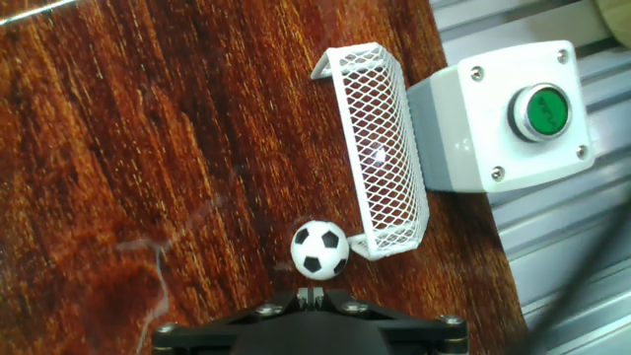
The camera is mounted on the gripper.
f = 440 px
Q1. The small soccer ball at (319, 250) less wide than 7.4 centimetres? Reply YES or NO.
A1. YES

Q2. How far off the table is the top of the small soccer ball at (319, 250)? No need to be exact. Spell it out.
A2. four centimetres

